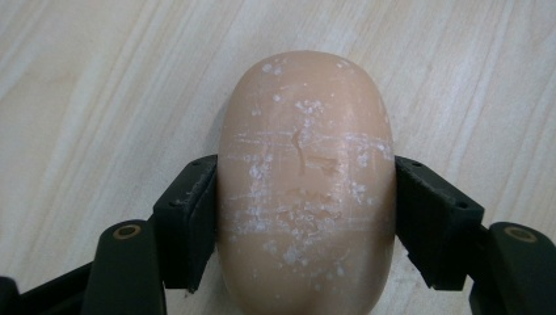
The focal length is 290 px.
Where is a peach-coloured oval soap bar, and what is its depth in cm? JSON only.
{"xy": [307, 173], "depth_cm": 7.3}
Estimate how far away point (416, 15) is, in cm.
12.2
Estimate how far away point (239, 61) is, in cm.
11.9
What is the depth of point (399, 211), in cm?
8.8
